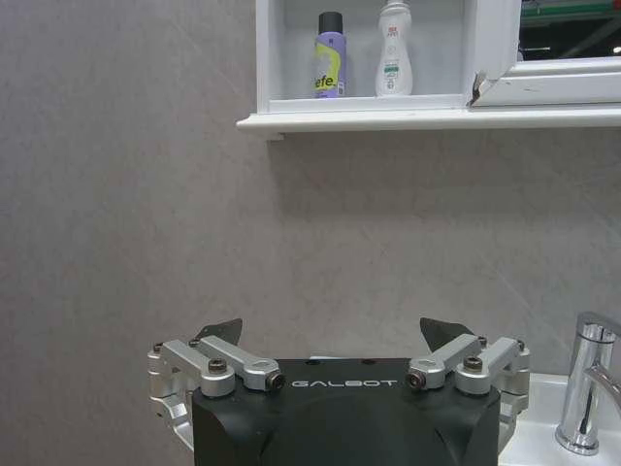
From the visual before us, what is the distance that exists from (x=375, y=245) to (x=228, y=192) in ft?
0.856

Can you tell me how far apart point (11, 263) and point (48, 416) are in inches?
12.92

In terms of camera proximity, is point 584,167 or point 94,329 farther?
point 94,329

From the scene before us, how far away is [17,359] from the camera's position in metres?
0.781

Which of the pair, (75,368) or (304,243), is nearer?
(304,243)

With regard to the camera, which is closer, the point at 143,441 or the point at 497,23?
the point at 497,23

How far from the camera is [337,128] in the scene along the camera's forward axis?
1.604ft

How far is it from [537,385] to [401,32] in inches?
21.50

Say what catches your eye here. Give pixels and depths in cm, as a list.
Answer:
- white bottle (393, 49): 49.6 cm
- purple bottle (330, 54): 52.6 cm

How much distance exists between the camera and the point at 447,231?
58.7cm

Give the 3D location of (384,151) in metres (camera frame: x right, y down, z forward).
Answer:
(0.111, -0.133, 0.587)

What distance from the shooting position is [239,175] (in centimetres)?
63.6

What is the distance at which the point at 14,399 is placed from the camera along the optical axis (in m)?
0.799

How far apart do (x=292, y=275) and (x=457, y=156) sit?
0.322 meters

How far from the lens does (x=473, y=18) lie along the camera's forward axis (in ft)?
1.534

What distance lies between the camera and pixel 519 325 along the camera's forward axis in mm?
587

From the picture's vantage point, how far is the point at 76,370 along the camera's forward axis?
75.6 cm

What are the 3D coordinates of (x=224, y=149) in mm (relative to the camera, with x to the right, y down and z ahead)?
(-147, -149, 634)
